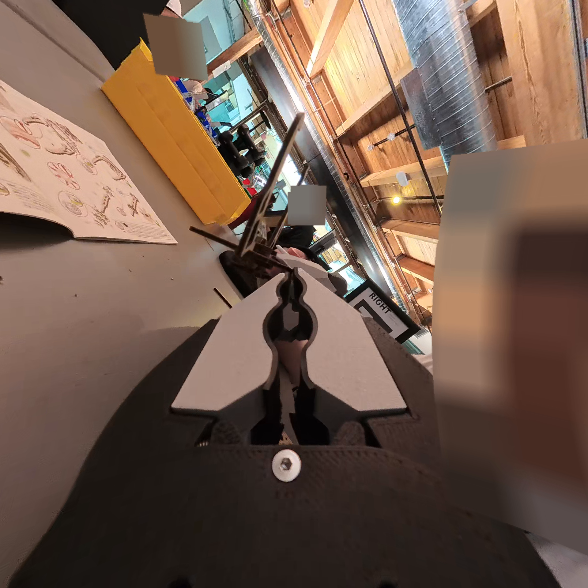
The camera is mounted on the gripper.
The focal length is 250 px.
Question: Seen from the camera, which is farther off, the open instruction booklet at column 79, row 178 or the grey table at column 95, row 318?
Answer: The farther one is the open instruction booklet.

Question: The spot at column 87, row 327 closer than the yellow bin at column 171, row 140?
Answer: Yes.

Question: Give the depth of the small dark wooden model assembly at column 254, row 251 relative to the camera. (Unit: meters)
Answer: That's 0.162 m.

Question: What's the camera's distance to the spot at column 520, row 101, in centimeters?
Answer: 189.2 cm, roughly.

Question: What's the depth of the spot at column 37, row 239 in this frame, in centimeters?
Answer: It's about 13.9 cm away.

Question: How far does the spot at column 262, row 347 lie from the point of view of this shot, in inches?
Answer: That's 3.3 in.

